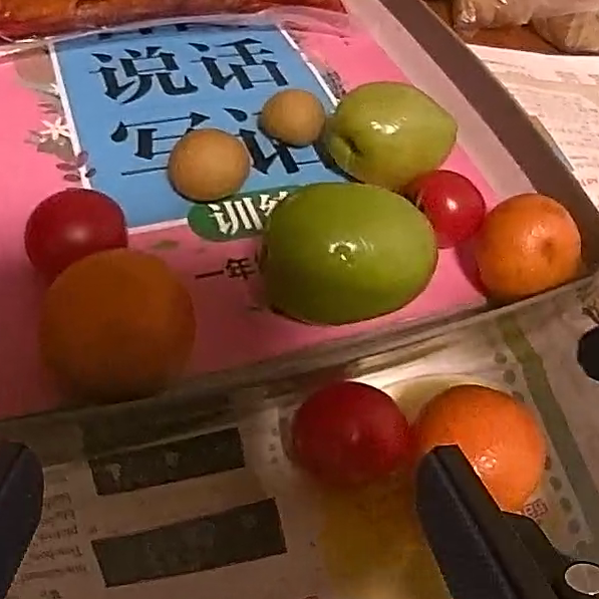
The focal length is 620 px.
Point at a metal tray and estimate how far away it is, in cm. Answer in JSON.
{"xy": [148, 406], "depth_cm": 14.1}
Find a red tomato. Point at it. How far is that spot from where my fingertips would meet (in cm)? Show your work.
Where the fingertips would meet: pixel (234, 450), depth ≈ 13.1 cm
Red tomato: pixel (349, 431), depth ≈ 15.8 cm
Ahead = object depth - fingertip depth = 15.8 - 13.1 = 2.7 cm
Right of the fingertips ≈ 3.0 cm
Down from the fingertips ≈ 0.3 cm
Distance = √(ahead² + right² + down²) = √(2.7² + 3.0² + 0.3²) = 4.0 cm
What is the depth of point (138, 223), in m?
0.206
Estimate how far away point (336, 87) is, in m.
0.266
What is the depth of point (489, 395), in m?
0.161
